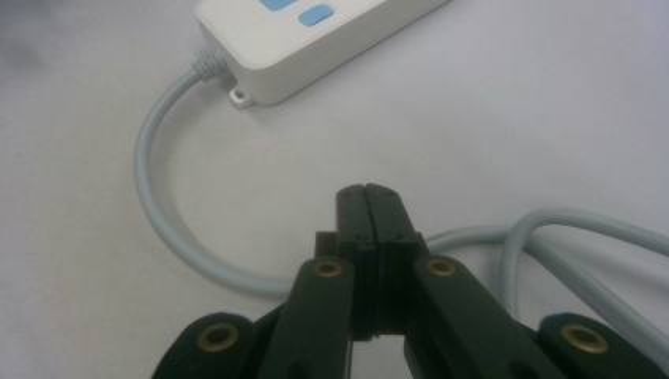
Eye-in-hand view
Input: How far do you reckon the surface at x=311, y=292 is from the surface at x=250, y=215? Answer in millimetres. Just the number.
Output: 108
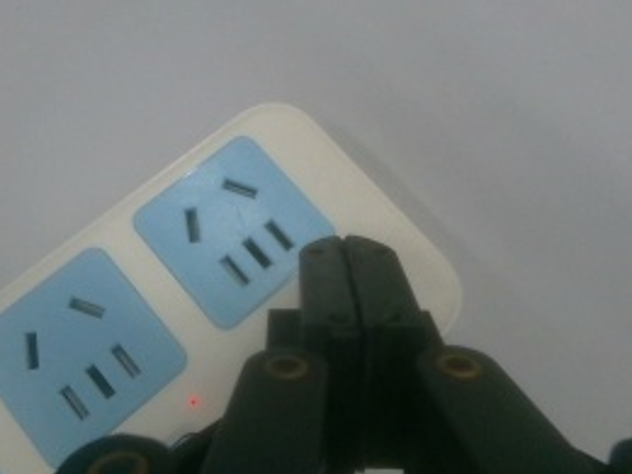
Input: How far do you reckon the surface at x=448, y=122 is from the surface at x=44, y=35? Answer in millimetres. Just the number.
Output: 127
